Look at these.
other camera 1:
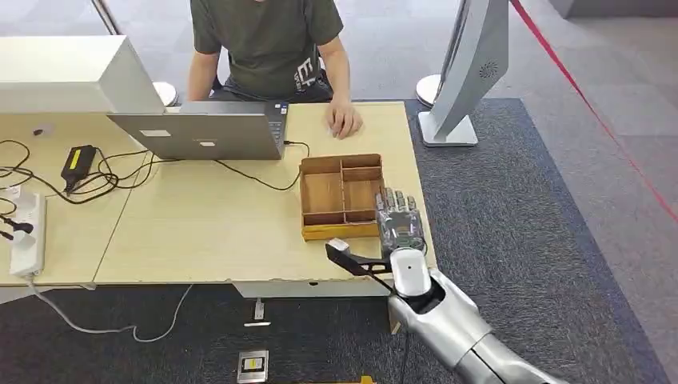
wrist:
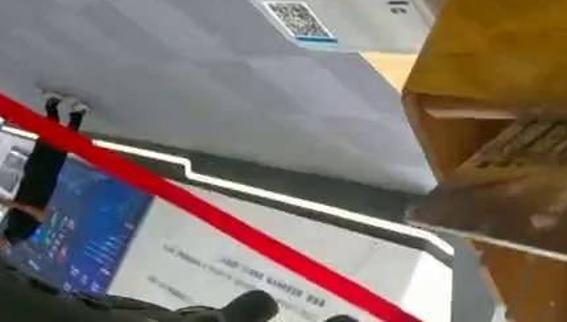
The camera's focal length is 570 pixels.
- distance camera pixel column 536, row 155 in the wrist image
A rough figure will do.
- I'd estimate 0.1 m.
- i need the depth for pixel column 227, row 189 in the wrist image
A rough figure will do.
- Maybe 5.0 m.
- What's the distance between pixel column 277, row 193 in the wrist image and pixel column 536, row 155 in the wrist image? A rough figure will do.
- Estimated: 4.4 m.
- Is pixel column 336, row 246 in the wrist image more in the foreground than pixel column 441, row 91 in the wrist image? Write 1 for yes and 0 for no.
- 0
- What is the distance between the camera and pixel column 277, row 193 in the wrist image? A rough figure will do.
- About 4.5 m from the camera.
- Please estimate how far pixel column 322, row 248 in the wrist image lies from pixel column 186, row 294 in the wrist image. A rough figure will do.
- About 1.4 m.
